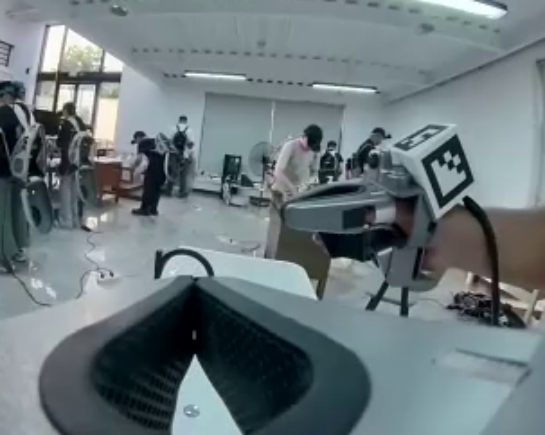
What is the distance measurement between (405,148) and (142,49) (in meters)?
4.76

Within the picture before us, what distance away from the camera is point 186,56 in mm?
3808

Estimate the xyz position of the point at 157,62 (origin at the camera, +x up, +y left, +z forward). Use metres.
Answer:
(2.505, 1.774, 3.618)

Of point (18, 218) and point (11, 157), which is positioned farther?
point (18, 218)

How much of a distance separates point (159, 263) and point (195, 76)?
400.9 cm

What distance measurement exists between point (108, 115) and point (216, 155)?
2.03 m

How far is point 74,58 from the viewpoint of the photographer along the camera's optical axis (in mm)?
3346

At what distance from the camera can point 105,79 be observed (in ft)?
11.72

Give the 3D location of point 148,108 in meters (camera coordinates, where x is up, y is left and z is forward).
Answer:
(1.840, 2.081, 4.046)

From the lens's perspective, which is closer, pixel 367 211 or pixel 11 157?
pixel 367 211

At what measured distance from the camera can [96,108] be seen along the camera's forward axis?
12.136ft

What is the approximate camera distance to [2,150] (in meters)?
1.30

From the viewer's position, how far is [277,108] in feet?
14.56

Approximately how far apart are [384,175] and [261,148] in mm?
4440

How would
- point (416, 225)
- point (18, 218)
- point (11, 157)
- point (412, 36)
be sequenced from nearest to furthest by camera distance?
point (416, 225) < point (11, 157) < point (18, 218) < point (412, 36)

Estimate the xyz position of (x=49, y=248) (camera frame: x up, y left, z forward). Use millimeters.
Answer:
(-436, 2115, 2125)

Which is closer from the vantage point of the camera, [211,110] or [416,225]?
[416,225]

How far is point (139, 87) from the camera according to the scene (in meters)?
3.95

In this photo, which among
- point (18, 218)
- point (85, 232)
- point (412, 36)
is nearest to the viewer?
point (18, 218)

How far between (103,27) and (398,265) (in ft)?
14.72

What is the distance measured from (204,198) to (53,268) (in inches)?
132.08

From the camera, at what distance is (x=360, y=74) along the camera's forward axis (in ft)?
14.04

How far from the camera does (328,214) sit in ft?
0.90
